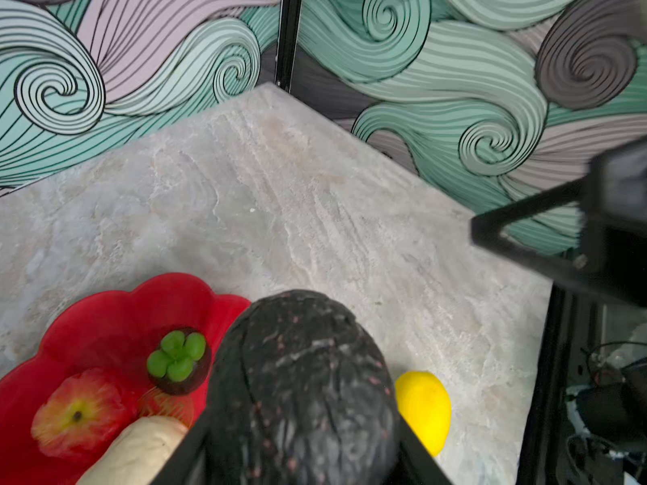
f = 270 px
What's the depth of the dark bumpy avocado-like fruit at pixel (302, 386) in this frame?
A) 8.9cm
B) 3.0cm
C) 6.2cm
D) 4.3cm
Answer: C) 6.2cm
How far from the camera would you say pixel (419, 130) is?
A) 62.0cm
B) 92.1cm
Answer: A) 62.0cm
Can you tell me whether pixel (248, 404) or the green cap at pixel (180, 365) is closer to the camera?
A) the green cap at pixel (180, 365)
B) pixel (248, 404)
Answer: B) pixel (248, 404)
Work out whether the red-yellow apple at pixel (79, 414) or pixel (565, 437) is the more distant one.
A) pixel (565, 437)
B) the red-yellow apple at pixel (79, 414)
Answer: A) pixel (565, 437)
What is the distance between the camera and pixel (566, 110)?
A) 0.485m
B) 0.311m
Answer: A) 0.485m
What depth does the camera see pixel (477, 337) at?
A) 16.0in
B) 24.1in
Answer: A) 16.0in
